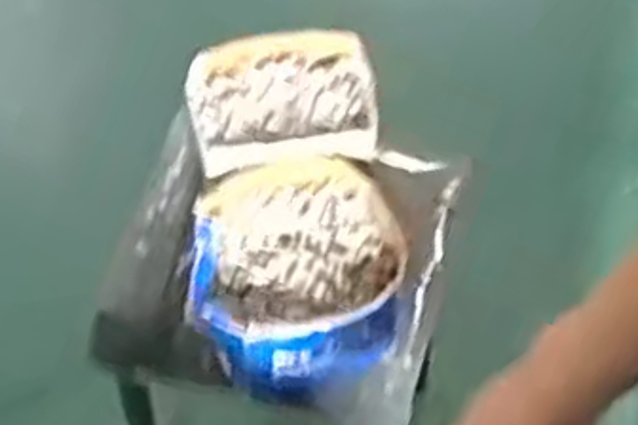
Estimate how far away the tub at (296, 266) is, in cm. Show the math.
Opposite edges: (307, 157), (307, 404)
Physical size ~ 19.4 cm
Apparent size = 404 - 157 = 247 px
Focal length ~ 1210 px
Depth = focal length * physical size / apparent size = 1210 * 19.4 / 247 = 95.0 cm
